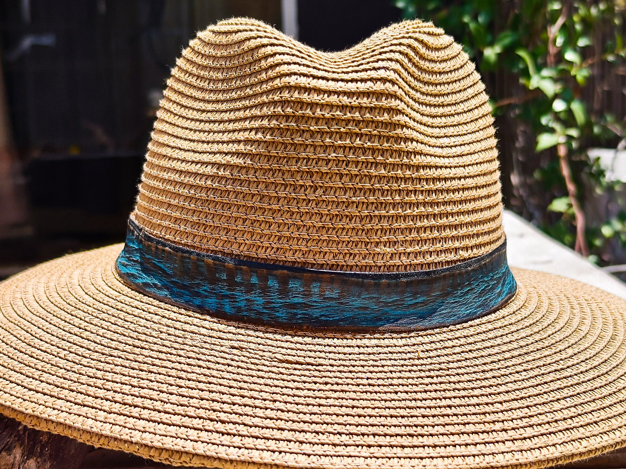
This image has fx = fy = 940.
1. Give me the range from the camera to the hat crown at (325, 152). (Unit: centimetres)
It's about 41.9 centimetres away.
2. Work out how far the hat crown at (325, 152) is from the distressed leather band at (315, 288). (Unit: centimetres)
Straight line: 6.1 centimetres.
